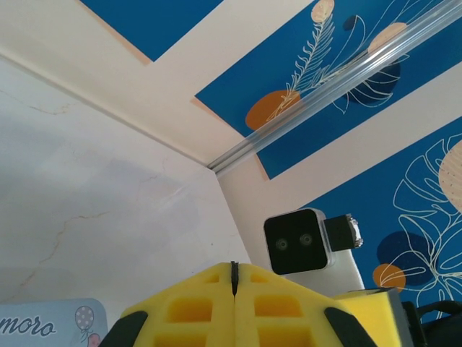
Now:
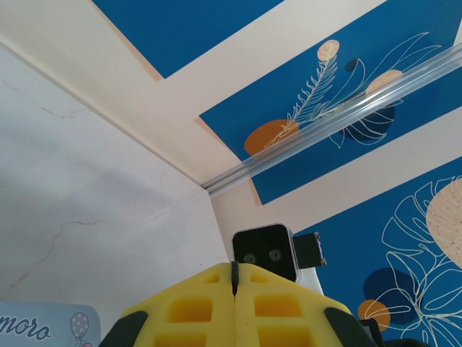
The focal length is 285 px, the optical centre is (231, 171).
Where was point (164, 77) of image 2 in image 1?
[153, 60]
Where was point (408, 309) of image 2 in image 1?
[424, 269]
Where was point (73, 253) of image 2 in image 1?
[79, 247]
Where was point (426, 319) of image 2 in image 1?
[443, 278]
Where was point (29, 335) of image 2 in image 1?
[33, 332]
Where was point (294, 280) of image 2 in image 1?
moved
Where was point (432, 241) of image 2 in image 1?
[446, 200]
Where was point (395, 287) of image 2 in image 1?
[410, 249]
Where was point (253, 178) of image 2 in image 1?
[258, 153]
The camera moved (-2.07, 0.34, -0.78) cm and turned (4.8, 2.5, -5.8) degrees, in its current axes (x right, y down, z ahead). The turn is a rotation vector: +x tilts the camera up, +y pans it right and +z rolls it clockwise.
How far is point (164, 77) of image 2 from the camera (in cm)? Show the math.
In image 1: (153, 60)
Lens distortion: small
Corrected for the turn = (153, 60) rotated by (-4.8, -2.5, 5.8) degrees = (152, 78)
Shift in x = 152 - 164 = -12 px
Pixels from centre = 152 - 231 = -79 px
Depth = (focal length * move right - pixels from centre * move ahead) / shift = (285 * (-2.07) - (-79) * (-0.78)) / (-12) = (-589.95 - 61.62) / (-12) = -651.57 / (-12) = 54.3 cm
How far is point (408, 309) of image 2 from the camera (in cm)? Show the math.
In image 1: (424, 269)
Lens distortion: small
Corrected for the turn = (424, 269) rotated by (-4.8, -2.5, 5.8) degrees = (401, 312)
Shift in x = 401 - 408 = -7 px, too small to triangulate
Estimated depth ~ 57.7 cm
